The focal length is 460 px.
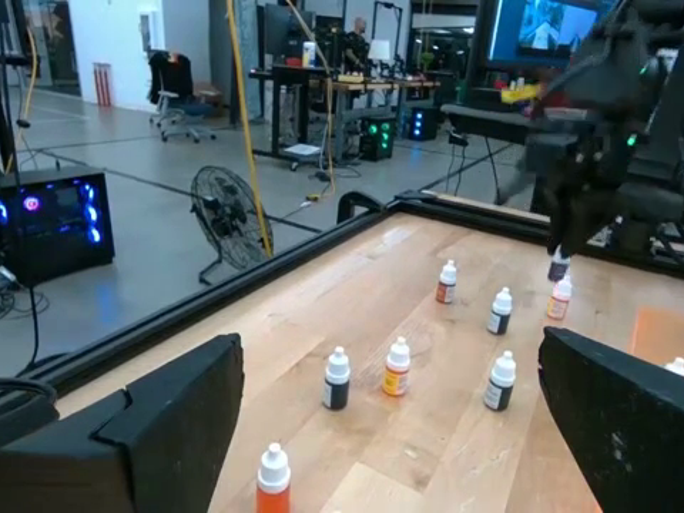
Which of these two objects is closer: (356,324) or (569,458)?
(569,458)

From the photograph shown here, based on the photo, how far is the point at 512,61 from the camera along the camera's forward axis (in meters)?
1.19

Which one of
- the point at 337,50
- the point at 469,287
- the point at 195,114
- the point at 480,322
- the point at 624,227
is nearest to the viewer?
the point at 480,322

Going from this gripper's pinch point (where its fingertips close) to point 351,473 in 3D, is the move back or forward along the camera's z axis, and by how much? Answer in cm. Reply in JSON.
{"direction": "forward", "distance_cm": 19.1}

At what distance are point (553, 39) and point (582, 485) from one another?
1.26m

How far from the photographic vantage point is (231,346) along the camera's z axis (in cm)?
9.5

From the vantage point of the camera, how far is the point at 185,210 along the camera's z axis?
2.97m

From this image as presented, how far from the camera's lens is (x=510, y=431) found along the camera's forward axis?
0.34 m

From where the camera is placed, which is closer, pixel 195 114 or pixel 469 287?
pixel 469 287

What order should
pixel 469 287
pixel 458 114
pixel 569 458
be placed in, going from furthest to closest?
pixel 458 114, pixel 469 287, pixel 569 458

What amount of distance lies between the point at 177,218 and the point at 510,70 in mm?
2170

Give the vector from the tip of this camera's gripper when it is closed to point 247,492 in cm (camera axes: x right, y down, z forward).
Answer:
(-6.9, 12.5, 17.2)

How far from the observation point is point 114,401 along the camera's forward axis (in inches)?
2.78

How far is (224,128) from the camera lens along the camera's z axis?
16.385ft

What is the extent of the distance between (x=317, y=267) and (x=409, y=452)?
302mm

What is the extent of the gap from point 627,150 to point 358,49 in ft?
11.52

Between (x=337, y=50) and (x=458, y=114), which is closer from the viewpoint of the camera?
(x=458, y=114)

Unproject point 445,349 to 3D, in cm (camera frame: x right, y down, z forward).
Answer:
(9.8, 8.9, 43.7)

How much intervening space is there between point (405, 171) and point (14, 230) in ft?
8.95

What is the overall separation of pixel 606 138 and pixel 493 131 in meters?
0.75

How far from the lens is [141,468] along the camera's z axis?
0.06 m

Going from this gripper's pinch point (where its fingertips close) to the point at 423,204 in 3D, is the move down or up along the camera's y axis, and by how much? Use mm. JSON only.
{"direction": "up", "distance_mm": 112}

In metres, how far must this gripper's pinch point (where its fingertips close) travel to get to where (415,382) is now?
0.30

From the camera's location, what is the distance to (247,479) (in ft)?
0.95

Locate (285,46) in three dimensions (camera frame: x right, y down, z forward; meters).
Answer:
(-0.428, -1.599, 3.521)

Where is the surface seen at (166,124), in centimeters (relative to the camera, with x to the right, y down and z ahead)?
(-180.3, -135.0, 474.3)

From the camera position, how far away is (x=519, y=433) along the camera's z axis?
0.34 metres
